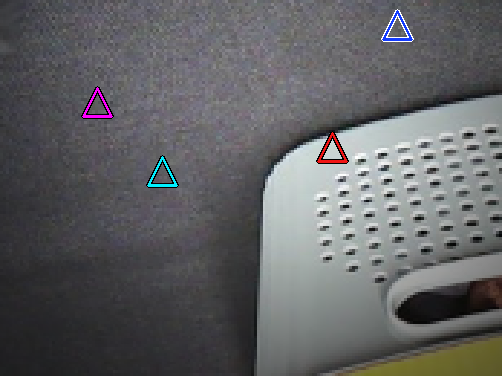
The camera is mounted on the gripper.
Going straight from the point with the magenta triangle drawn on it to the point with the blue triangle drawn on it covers 145 mm.
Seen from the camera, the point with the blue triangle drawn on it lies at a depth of 383 mm.
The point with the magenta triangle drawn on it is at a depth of 409 mm.
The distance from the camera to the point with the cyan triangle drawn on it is 435 mm.
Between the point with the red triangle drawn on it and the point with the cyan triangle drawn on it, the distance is 89 mm.
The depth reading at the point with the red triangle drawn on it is 404 mm.
